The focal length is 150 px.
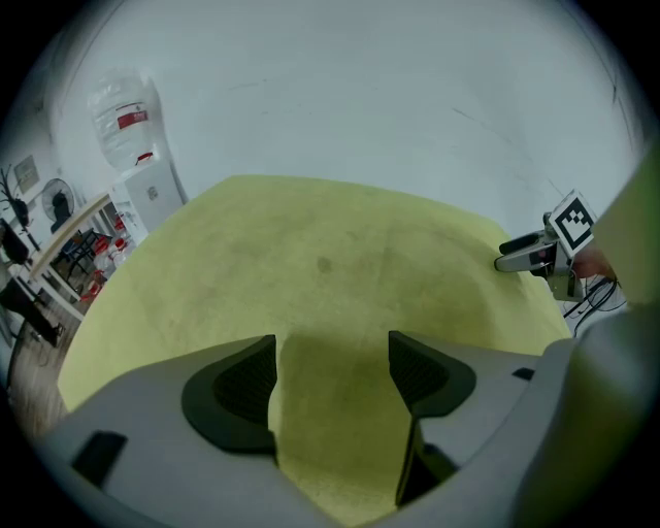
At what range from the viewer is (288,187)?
337 millimetres

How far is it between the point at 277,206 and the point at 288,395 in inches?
10.69

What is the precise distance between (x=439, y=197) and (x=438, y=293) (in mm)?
570

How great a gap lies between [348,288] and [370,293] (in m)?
0.025

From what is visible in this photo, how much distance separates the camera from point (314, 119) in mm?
403

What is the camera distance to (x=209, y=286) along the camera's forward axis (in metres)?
0.141

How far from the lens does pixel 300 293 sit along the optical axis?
150mm

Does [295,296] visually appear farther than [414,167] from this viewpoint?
No

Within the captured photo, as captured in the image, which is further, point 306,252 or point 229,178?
point 229,178

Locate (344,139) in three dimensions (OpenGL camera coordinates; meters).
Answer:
(0.048, 0.413, -0.444)

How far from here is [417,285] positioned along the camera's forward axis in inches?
6.80

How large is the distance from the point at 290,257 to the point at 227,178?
1.313 feet

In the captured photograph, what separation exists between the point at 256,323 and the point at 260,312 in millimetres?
10

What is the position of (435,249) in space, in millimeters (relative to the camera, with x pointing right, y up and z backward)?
(175, 21, -229)

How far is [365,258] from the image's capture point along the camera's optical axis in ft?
0.635

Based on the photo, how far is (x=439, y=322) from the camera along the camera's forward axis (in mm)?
141

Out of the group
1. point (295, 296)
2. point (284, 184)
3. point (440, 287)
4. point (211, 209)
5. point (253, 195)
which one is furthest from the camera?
point (284, 184)

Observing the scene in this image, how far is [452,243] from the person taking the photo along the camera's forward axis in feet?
0.818

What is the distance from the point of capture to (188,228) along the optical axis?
0.660 feet

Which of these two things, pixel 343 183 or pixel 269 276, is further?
pixel 343 183

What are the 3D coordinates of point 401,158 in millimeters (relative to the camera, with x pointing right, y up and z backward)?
(250, 366, -460)

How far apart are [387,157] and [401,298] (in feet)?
1.724

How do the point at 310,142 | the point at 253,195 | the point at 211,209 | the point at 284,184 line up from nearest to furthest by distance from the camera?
the point at 211,209 → the point at 253,195 → the point at 284,184 → the point at 310,142
